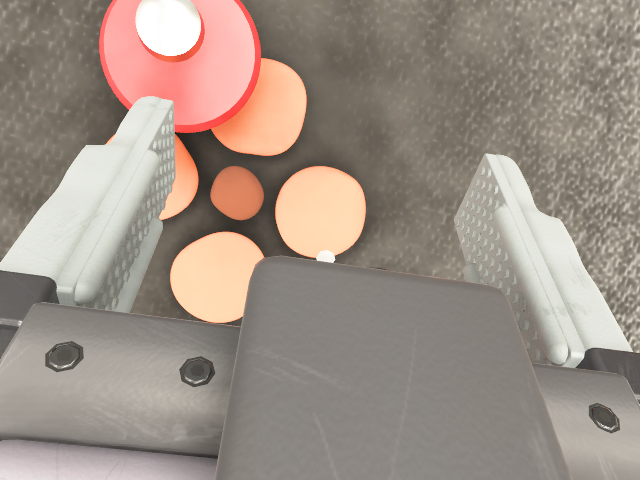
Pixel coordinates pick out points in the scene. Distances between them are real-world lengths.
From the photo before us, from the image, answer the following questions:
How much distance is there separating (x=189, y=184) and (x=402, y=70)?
0.144 metres

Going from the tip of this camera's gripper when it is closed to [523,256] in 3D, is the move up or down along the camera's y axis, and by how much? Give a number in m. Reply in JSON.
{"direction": "down", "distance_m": 0.028}

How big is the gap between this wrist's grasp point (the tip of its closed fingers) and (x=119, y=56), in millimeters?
130

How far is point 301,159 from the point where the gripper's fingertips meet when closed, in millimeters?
139

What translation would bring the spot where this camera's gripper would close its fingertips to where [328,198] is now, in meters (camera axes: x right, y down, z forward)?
(0.003, 0.000, 0.130)

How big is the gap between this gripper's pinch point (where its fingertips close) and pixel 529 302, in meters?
0.075

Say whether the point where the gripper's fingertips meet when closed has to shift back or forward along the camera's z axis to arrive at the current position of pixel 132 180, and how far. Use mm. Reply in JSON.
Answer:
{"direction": "back", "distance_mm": 44}

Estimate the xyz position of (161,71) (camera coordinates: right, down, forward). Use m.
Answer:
(-0.074, -0.078, 0.227)

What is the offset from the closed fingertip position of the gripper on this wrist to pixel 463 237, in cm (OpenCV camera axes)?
(4.4, 2.3, 0.1)

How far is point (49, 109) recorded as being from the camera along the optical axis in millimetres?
267

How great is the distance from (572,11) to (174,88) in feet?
0.825

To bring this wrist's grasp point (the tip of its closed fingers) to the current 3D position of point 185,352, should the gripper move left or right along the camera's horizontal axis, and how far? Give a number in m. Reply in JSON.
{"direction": "left", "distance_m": 0.021}

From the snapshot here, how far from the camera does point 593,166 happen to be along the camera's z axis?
0.325 meters

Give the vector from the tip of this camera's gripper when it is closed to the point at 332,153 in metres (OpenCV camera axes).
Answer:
(0.006, -0.028, 0.139)

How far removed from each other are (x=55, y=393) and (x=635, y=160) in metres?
0.370

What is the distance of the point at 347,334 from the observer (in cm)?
5.0

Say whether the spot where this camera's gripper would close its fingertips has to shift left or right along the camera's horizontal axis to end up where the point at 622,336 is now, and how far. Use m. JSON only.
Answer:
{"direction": "right", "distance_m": 0.061}

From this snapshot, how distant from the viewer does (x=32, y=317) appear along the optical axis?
0.229 feet

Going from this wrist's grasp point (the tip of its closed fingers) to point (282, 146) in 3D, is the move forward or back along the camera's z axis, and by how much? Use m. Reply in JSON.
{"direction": "forward", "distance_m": 0.125}

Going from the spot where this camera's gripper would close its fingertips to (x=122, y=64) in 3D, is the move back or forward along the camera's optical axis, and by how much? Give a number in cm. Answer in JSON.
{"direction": "forward", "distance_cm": 6.8}
